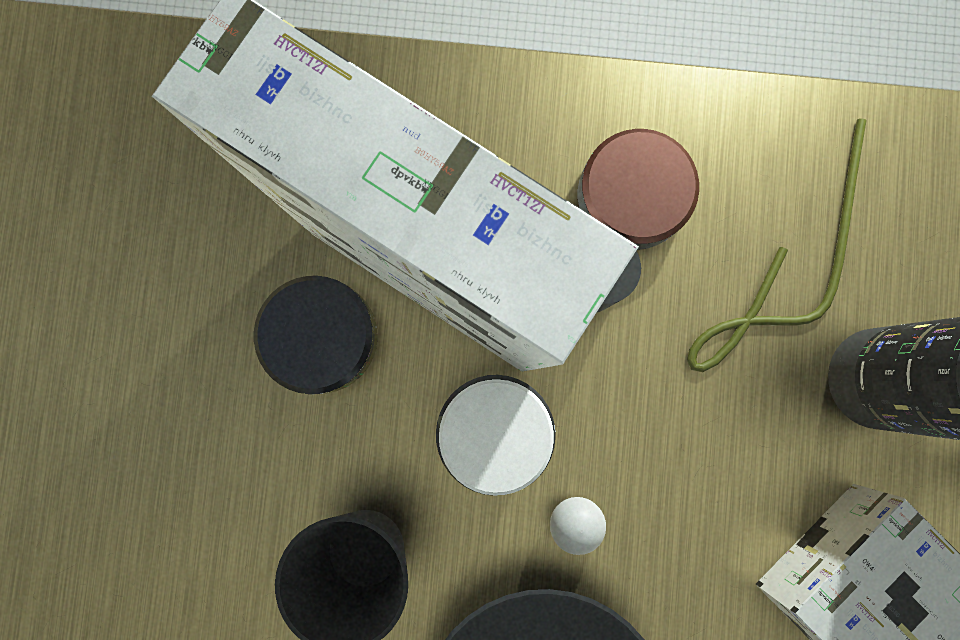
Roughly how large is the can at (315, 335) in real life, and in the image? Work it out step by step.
Actual size ≈ 8.7 cm
Edge pixels: (254, 335), (377, 335)
Apparent size = 377 − 254 = 123 px
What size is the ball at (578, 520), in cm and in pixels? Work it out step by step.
Actual size ≈ 3.8 cm
Edge pixels: (578, 497), (578, 554)
Apparent size = 554 − 497 = 57 px
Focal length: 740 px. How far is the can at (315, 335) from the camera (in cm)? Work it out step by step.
Distance = focal length × actual size ÷ apparent size = 740 × 8.7 ÷ 123 = 52.3 cm
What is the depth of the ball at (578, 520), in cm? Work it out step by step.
Distance = focal length × actual size ÷ apparent size = 740 × 3.8 ÷ 57 = 49.3 cm
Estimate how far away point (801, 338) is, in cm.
55.9
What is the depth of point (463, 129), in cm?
57.2
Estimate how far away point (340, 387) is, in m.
0.53
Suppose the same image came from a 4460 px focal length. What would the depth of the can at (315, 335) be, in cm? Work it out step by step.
Distance = focal length × actual size ÷ apparent size = 4460 × 8.7 ÷ 123 = 315.5 cm
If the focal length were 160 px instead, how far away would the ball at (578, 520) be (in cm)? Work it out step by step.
Distance = focal length × actual size ÷ apparent size = 160 × 3.8 ÷ 57 = 10.7 cm
